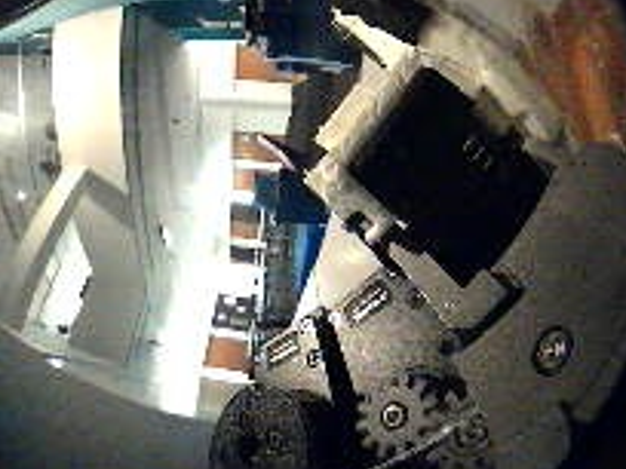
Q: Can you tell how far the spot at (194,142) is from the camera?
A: 483.5 centimeters.
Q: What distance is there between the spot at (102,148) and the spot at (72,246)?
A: 217.5 centimeters.
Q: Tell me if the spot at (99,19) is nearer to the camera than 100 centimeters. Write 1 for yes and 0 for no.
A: 0
